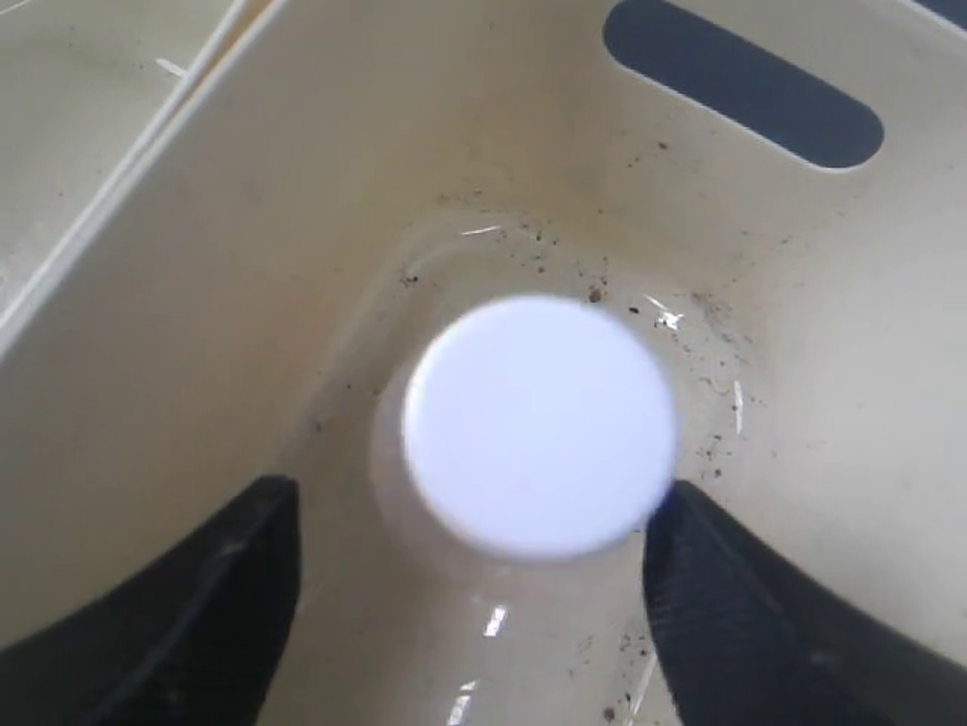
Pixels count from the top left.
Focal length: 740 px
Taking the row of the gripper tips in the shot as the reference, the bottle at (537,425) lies above it.
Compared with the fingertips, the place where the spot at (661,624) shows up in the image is lower.
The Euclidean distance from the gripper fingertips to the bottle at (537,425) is 2.6 cm.
